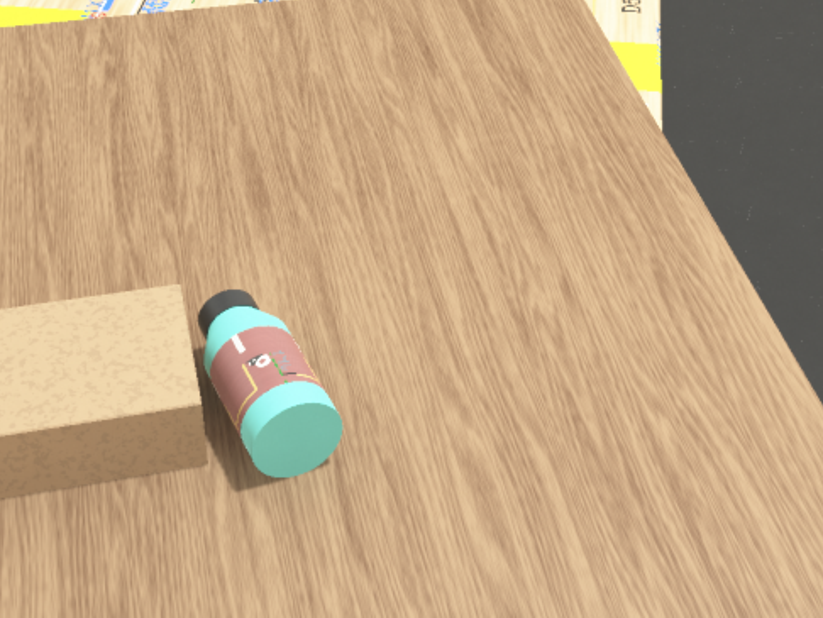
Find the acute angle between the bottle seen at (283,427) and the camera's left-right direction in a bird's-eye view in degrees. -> 66 deg.
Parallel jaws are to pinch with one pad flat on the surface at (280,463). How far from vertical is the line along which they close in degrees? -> 90 deg.
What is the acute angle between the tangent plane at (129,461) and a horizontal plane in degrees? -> 90 deg.
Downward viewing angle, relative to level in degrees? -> 40 deg.
